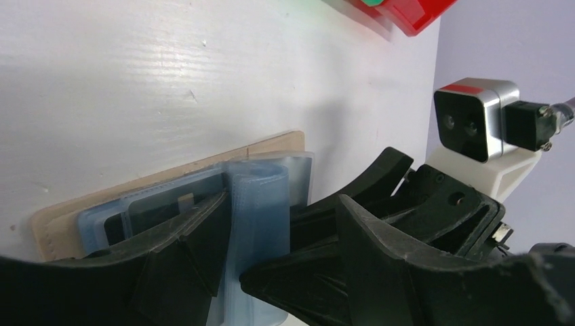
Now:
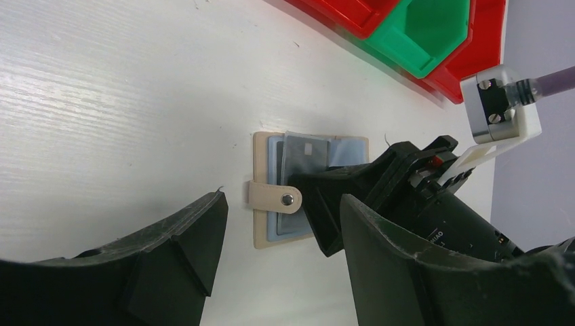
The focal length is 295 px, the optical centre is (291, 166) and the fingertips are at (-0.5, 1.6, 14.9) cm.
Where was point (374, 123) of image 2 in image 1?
[305, 92]
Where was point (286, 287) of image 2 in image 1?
out of view
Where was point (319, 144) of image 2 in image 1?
[207, 186]
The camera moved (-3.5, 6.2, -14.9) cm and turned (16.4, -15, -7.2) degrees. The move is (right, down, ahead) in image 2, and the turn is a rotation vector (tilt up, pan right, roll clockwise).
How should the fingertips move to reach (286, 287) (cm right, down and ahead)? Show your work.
In image 1: out of view, so can't triangulate
Estimated depth ≈ 28.5 cm
Right of the camera = (x − centre x) × depth / focal length = (286 − 291) × 28.5 / 295 = -0.5 cm
Down from the camera = (y − centre y) × depth / focal length = (287 − 166) × 28.5 / 295 = 11.7 cm
Offset = (right, down, depth) − fingertips = (-0.5, 11.7, 28.5) − (-0.5, 1.6, 14.9) = (0.0, 10.1, 13.6) cm
Between the fingers? no
